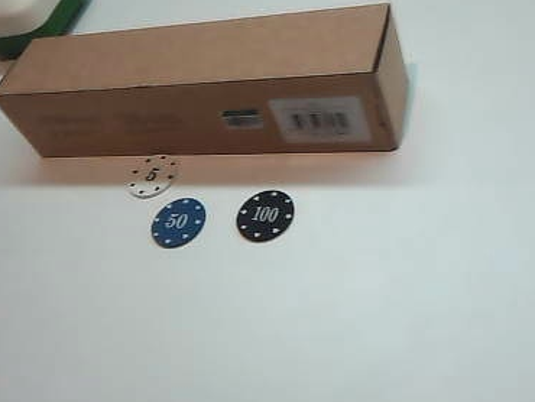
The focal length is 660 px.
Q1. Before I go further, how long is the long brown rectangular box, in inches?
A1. 11.7 inches

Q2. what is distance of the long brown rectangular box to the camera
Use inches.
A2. 16.2 inches

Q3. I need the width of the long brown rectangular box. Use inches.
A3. 3.6 inches

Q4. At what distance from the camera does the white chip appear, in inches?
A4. 18.5 inches

